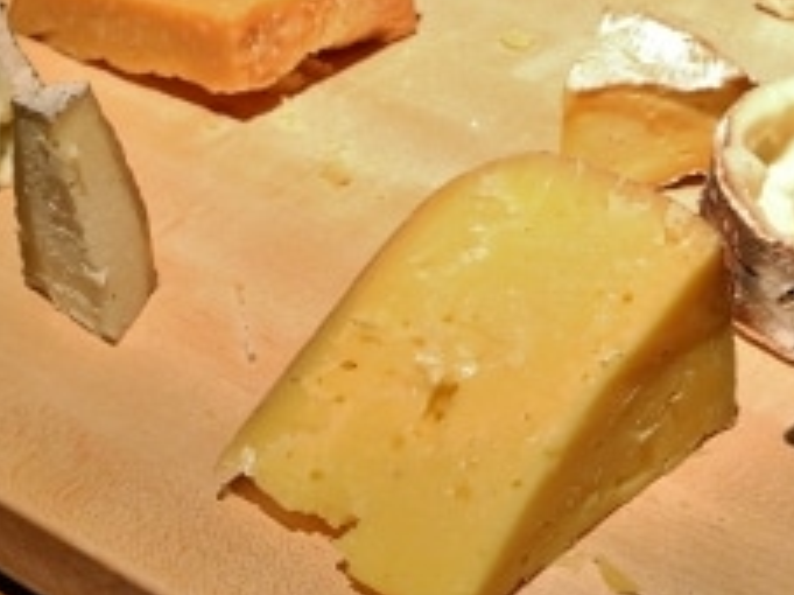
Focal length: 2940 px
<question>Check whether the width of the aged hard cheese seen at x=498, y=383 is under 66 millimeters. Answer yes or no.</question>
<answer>no</answer>
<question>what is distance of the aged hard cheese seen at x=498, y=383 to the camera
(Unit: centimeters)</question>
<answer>90.6</answer>
